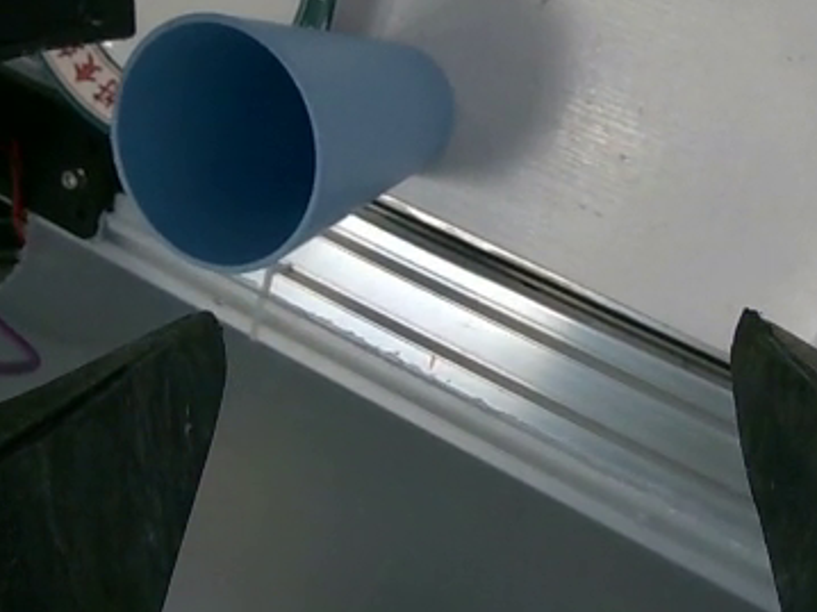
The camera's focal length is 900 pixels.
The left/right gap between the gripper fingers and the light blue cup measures 0.10 metres left.
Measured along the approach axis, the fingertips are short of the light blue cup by 0.18 metres.
